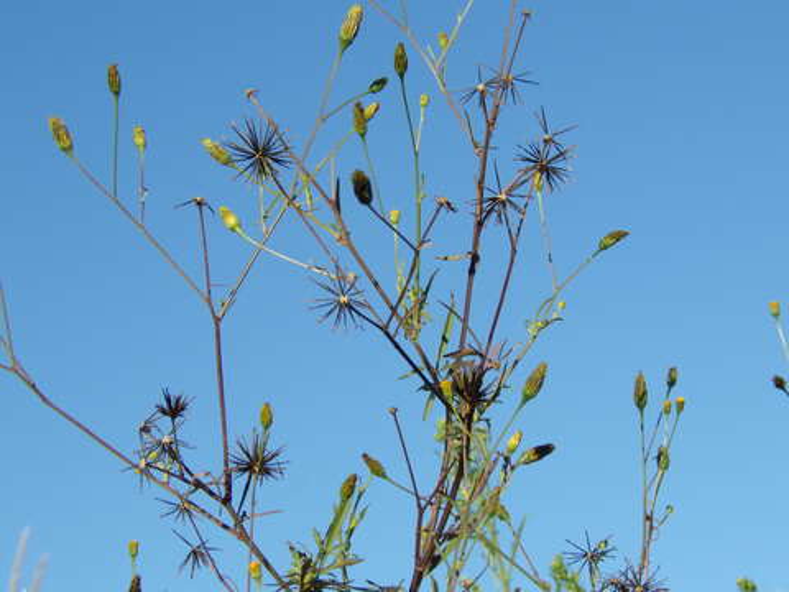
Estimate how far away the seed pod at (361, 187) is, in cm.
238.3
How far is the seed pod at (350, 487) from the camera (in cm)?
251.2
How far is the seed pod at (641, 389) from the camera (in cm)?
282.0
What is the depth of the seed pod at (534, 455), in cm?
233.0
